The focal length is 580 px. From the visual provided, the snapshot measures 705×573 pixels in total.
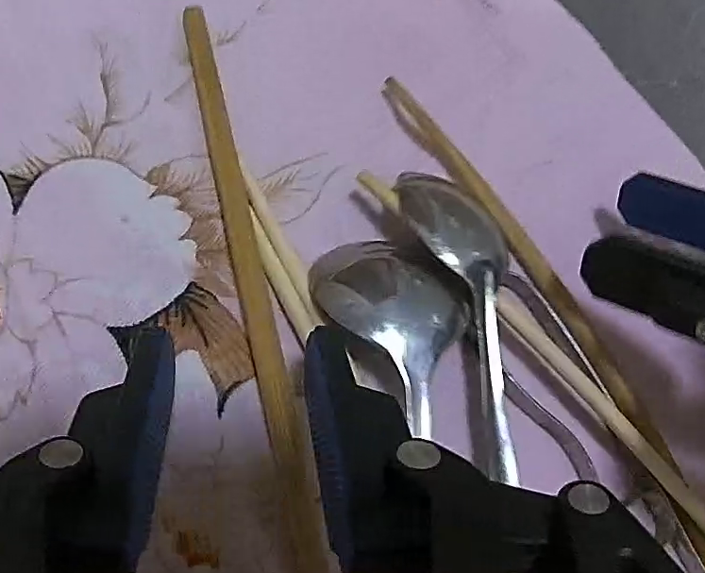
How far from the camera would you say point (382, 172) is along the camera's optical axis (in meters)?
0.177

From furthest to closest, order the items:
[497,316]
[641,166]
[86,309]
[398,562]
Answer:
[641,166]
[497,316]
[86,309]
[398,562]

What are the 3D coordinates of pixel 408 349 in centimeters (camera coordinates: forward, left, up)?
(14.4, -1.4, -1.6)

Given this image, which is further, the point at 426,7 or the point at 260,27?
the point at 426,7

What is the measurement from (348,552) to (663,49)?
2.665 feet

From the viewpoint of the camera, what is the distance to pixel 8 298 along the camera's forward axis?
0.397 feet

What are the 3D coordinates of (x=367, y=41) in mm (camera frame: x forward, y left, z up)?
(203, -8, 91)

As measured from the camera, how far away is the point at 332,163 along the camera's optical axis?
17.3cm

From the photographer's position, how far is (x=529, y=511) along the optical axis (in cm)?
7.7

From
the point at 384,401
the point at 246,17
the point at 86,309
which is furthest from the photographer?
the point at 246,17

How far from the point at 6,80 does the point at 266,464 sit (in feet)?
0.449

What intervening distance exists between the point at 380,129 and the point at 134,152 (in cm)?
8.0

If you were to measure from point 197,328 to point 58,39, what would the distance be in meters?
0.111

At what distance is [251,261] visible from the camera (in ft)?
0.485

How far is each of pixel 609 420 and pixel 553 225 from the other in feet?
0.220

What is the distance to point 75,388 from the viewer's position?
11.8 cm

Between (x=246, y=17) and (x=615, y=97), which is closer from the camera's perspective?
(x=246, y=17)

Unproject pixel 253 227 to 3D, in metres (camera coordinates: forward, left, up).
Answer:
(0.155, 0.027, 0.016)

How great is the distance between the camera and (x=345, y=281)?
149 millimetres

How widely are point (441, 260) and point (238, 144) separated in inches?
2.68

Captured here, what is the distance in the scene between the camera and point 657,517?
0.483 feet

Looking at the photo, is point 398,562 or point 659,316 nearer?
point 398,562

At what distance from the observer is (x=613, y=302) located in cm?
14.7
